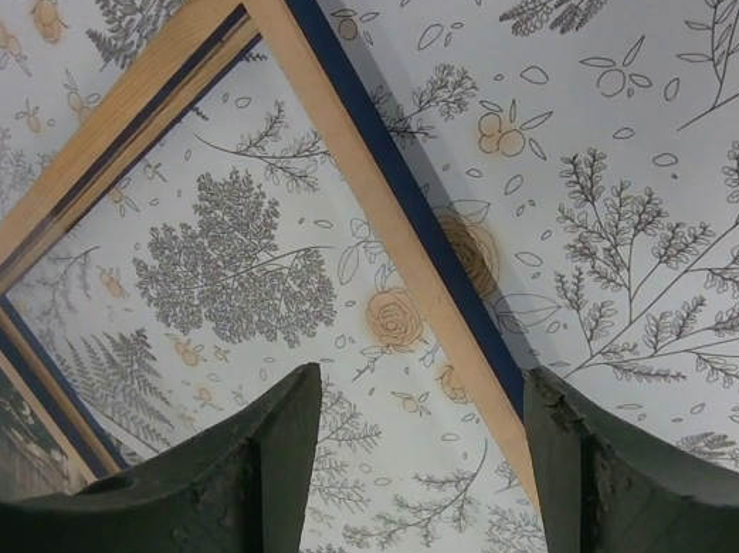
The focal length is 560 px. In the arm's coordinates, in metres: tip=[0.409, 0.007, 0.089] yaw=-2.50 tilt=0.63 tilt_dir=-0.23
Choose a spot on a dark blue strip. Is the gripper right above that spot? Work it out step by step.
Dark blue strip: at (480, 318)
Going straight down, the gripper lands at: (506, 284)
Gap right in the picture ≈ -0.007 m
Gap up in the picture ≈ -0.012 m
Picture right, in the arm's axes = (cos(yaw), sin(yaw)) = (cos(-2.50), sin(-2.50)) = (-0.801, -0.598)
Picture up, in the arm's axes = (-sin(yaw), cos(yaw)) = (0.598, -0.801)
Move = gap right × picture right + gap up × picture up = -0.007 × (-0.801, -0.598) + (-0.012) × (0.598, -0.801) = (-0.002, 0.014) m
Target = tip + move = (0.409, 0.007) + (-0.002, 0.014) = (0.407, 0.021) m
Distance to move = √((-0.002)² + 0.014²) = 0.014 m
Lined up (within 0.02 m)? 0.014 < 0.02, so yes
